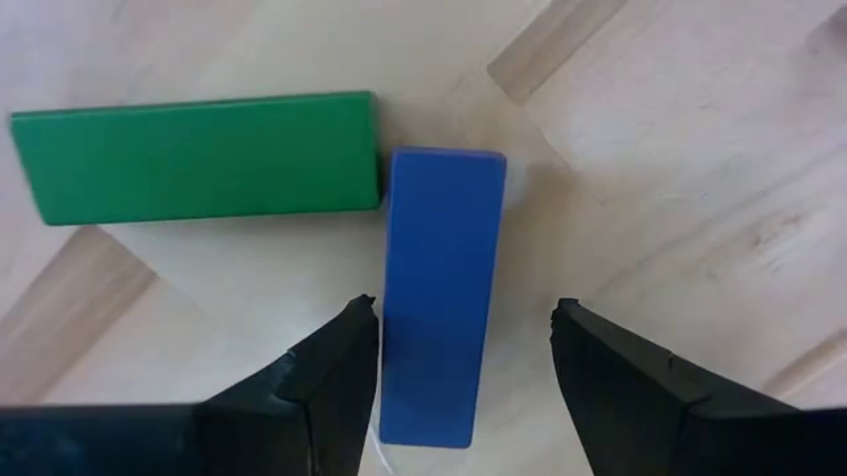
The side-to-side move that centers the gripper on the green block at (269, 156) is 0.043 m to the left.
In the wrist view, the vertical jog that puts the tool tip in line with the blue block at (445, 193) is 0.034 m up.
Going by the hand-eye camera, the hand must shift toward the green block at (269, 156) up.
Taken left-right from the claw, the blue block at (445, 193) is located 0.006 m to the left.
